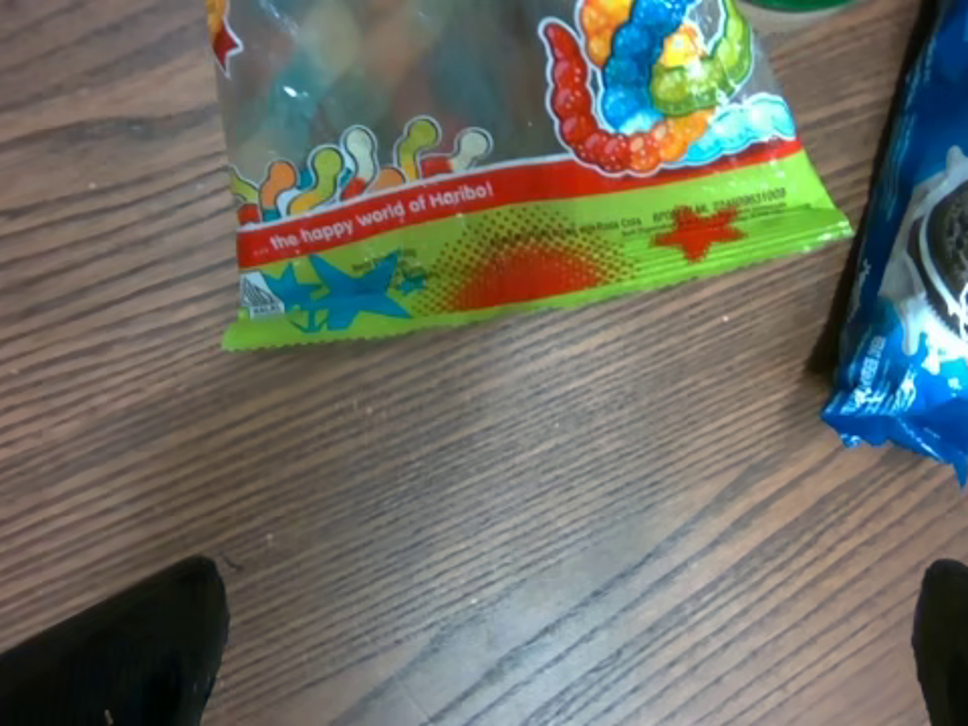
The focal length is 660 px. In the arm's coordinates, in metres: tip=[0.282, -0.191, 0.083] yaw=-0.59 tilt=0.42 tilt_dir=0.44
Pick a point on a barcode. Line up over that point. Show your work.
Barcode: pixel (265, 305)
Spot straight below the gripper: (483, 449)
Offset right in the image ≈ -0.056 m
Offset up in the image ≈ 0.040 m
Image right, in the arm's axes = (cos(yaw), sin(yaw)) = (cos(-0.59), sin(-0.59)) = (0.831, -0.556)
Image up, in the arm's axes = (-sin(yaw), cos(yaw)) = (0.556, 0.831)
Move = offset right * image right + offset up * image up = -0.056 * (0.831, -0.556) + 0.040 * (0.556, 0.831) = (-0.024, 0.064) m
New position = tip + move = (0.282, -0.191) + (-0.024, 0.064) = (0.258, -0.127) m
Length of the move = sqrt((-0.024)^2 + 0.064^2) = 0.068 m
Lined up already (within 0.02 m)? 0.068 >= 0.02, so no
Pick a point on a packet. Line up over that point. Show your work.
Packet: pixel (507, 154)
Spot straight below the gripper: (483, 449)
Offset right in the image ≈ 0.000 m
Offset up in the image ≈ 0.073 m
Image right, in the arm's axes = (cos(yaw), sin(yaw)) = (cos(-0.59), sin(-0.59)) = (0.831, -0.556)
Image up, in the arm's axes = (-sin(yaw), cos(yaw)) = (0.556, 0.831)
Move = offset right * image right + offset up * image up = 0.000 * (0.831, -0.556) + 0.073 * (0.556, 0.831) = (0.041, 0.061) m
New position = tip + move = (0.282, -0.191) + (0.041, 0.061) = (0.323, -0.130) m
Length of the move = sqrt(0.041^2 + 0.061^2) = 0.073 m
Lined up already (within 0.02 m)? 0.073 >= 0.02, so no
